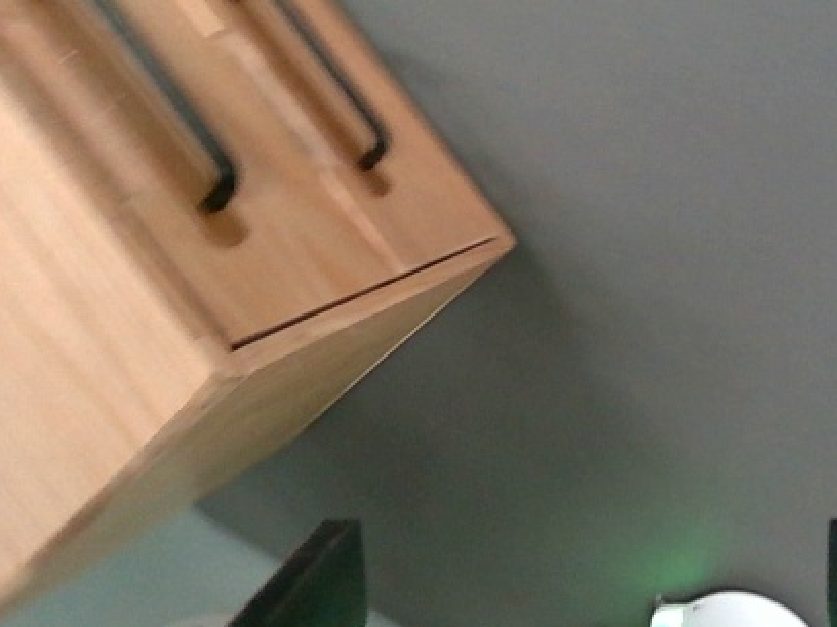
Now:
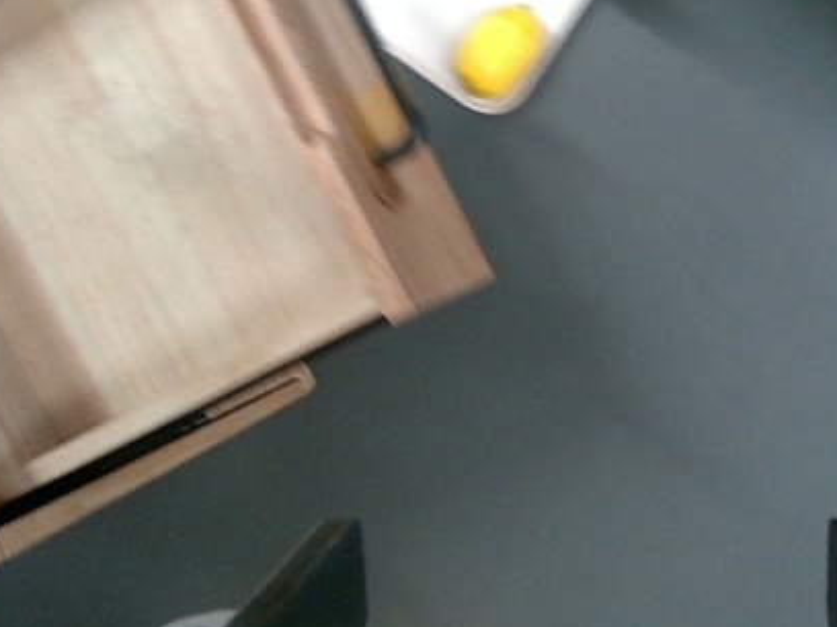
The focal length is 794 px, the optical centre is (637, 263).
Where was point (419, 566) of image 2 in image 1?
[651, 415]
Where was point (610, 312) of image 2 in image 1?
[804, 96]
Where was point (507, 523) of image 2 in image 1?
[734, 354]
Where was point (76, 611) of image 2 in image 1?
[349, 502]
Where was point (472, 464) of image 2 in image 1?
[685, 297]
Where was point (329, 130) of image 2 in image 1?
moved
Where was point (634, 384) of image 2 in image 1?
out of view
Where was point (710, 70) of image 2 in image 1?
out of view
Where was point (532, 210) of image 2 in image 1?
[695, 0]
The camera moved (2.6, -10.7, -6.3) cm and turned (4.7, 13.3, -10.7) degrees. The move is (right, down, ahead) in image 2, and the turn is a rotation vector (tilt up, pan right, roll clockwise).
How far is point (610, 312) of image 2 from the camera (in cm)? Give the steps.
Same point in image 1: (804, 96)
Lens distortion: small
With the camera's turn undone = (804, 96) rotated by (-4.7, -13.3, 10.7) degrees = (638, 182)
Disparity in y = 182 - 312 = -130 px
Pixels from centre = 182 - 263 = -81 px
Depth = (focal length × move down - pixels from centre × move ahead) / disparity = (794 × (-10.7) - (-81) × (-6.3)) / (-130) = (-8495.8 - 510.3) / (-130) = -9006.1 / (-130) = 69.3 cm
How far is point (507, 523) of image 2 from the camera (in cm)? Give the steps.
Same point in image 1: (734, 354)
Lens distortion: small
With the camera's turn undone = (734, 354) rotated by (-4.7, -13.3, 10.7) degrees = (525, 420)
Disparity in y = 420 - 523 = -103 px
Pixels from centre = 420 - 263 = 157 px
Depth = (focal length × move down - pixels from centre × move ahead) / disparity = (794 × (-10.7) - 157 × (-6.3)) / (-103) = (-8495.8 - (-989.1)) / (-103) = -7506.7 / (-103) = 72.9 cm
